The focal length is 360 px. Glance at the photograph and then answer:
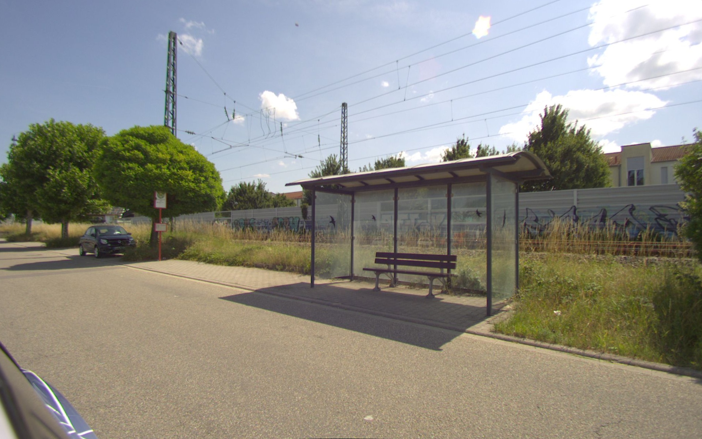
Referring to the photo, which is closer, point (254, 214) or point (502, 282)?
point (502, 282)

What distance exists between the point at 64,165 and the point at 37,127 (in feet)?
12.5

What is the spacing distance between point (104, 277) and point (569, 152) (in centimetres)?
2673

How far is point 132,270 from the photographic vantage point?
13.1 meters

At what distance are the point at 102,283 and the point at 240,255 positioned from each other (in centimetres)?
463

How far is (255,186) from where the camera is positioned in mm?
56253

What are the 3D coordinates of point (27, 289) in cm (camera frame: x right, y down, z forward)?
(-777, 170, 893)

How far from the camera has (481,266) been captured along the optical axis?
25.6 feet

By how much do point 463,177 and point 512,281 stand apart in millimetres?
2187

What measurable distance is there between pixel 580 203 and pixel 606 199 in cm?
128

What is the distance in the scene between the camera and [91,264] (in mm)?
15329

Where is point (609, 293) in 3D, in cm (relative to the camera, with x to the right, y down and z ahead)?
(393, 108, 543)

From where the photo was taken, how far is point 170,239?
1858 cm

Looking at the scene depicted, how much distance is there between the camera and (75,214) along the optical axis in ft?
85.2

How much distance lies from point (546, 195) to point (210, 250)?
20.2 m

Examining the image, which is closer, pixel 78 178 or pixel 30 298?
pixel 30 298

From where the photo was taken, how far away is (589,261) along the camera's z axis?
21.1 ft

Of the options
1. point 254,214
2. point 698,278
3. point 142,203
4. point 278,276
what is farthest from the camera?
point 254,214

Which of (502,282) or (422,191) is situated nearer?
(502,282)

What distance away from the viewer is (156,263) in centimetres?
1485

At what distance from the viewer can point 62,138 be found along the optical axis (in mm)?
26923

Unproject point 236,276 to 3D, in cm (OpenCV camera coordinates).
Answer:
(-312, 162, 1038)

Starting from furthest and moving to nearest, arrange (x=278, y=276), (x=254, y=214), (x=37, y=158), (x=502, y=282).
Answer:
(x=254, y=214) → (x=37, y=158) → (x=278, y=276) → (x=502, y=282)
